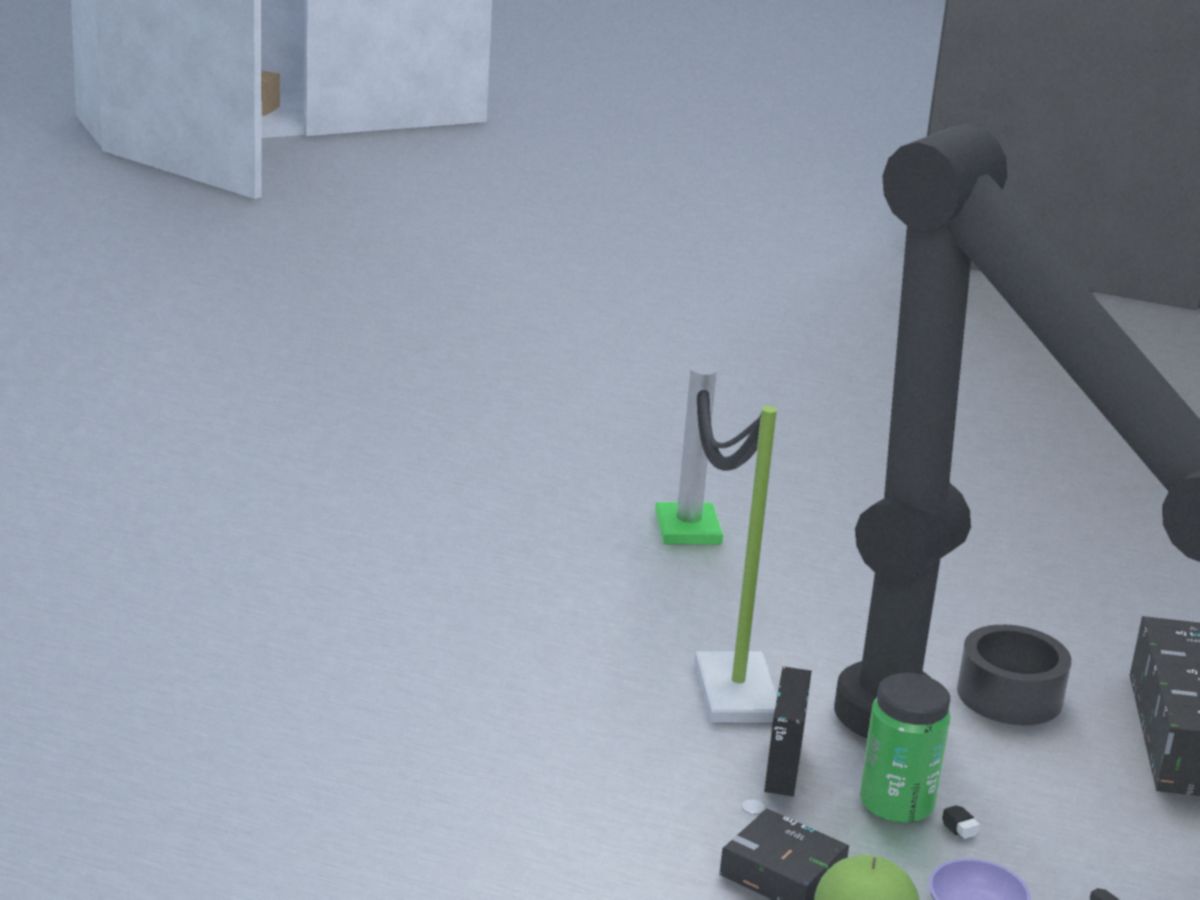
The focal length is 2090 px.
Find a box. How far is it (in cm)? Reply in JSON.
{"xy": [780, 857], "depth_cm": 166.7}
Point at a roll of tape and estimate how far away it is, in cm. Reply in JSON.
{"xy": [1013, 674], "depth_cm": 190.3}
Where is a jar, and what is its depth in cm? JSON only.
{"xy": [905, 748], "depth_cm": 172.8}
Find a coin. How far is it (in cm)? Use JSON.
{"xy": [753, 807], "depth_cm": 177.0}
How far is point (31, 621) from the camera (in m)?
1.960
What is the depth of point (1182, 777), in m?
1.825
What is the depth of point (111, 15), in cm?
305.8
